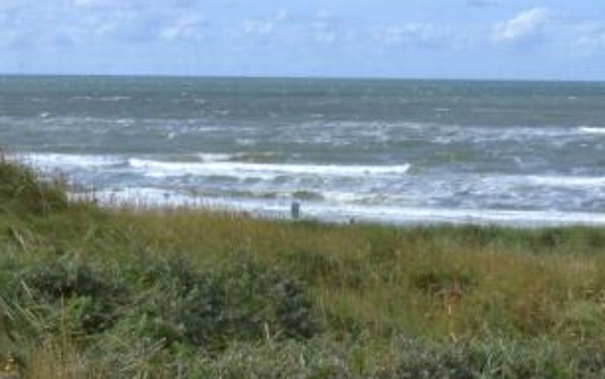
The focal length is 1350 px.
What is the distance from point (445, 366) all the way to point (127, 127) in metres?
55.7

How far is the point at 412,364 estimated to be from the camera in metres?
8.36

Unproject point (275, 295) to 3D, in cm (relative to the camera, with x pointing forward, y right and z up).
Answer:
(1142, -23, -90)

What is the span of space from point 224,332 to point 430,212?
67.5ft

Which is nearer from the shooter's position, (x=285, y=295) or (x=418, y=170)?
(x=285, y=295)

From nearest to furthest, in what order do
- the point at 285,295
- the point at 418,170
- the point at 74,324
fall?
1. the point at 74,324
2. the point at 285,295
3. the point at 418,170

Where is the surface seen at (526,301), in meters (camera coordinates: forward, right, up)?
(12.65, 2.12, -1.05)

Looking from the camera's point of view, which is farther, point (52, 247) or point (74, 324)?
point (52, 247)

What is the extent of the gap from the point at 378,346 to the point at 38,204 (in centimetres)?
566

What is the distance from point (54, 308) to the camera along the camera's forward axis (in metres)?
9.79

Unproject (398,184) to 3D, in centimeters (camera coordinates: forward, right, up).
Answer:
(3707, 264, 14)

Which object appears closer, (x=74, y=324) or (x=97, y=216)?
(x=74, y=324)

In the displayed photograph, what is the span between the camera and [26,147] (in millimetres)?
49052

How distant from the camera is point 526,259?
1552 cm

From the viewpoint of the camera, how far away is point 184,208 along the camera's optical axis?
16938 mm

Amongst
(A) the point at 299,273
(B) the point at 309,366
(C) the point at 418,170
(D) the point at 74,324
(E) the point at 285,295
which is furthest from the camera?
(C) the point at 418,170

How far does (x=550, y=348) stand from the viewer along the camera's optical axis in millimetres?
9700

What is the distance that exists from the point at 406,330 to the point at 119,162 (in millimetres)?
31887

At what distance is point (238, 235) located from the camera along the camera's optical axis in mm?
14852

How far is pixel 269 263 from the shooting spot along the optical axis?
42.6ft

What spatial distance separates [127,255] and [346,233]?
16.4 ft

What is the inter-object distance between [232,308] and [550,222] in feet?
59.2

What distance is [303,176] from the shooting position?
38.9 metres
